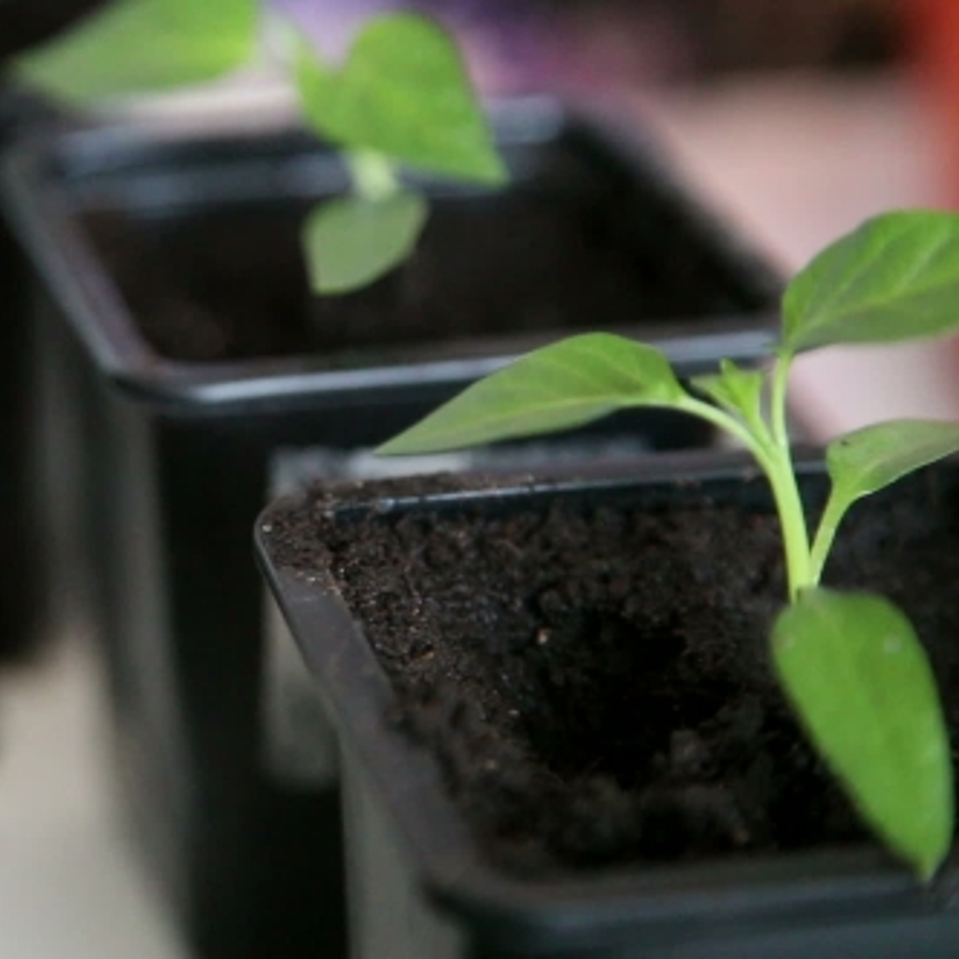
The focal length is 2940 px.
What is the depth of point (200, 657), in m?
0.32
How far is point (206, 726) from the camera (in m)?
0.32
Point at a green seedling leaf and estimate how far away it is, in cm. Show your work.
Pixel: (547, 394)
Edge pixels: (376, 452), (665, 359)
Span in pixels = sqrt((665 - 376)^2 + (452 - 359)^2) = 304 px
True span: about 2.7 cm
Depth = focal length * true span / span in pixels = 2940 * 2.7 / 304 = 26.1 cm
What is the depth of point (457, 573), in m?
0.27
